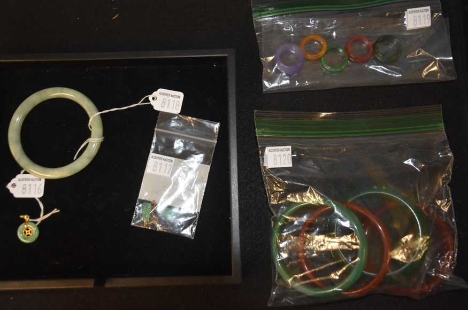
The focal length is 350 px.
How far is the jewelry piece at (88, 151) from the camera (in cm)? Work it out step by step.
Opposite edges: (7, 133), (102, 133)
True size ≈ 7.8 cm
Apparent size = 102 - 7 = 95 px
Depth = focal length * true size / apparent size = 350 * 7.8 / 95 = 28.7 cm
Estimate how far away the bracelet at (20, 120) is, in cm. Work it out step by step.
Opposite edges: (7, 134), (102, 134)
True size ≈ 7.8 cm
Apparent size = 102 - 7 = 95 px
Depth = focal length * true size / apparent size = 350 * 7.8 / 95 = 28.7 cm
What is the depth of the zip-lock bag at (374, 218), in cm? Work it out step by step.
Opposite edges: (268, 205), (452, 205)
True size ≈ 14.3 cm
Apparent size = 452 - 268 = 184 px
Depth = focal length * true size / apparent size = 350 * 14.3 / 184 = 27.2 cm
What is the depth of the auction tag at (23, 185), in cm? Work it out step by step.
Opposite edges: (6, 185), (44, 186)
True size ≈ 3.0 cm
Apparent size = sqrt((44 - 6)^2 + (186 - 185)^2) = 38 px
Depth = focal length * true size / apparent size = 350 * 3.0 / 38 = 27.6 cm
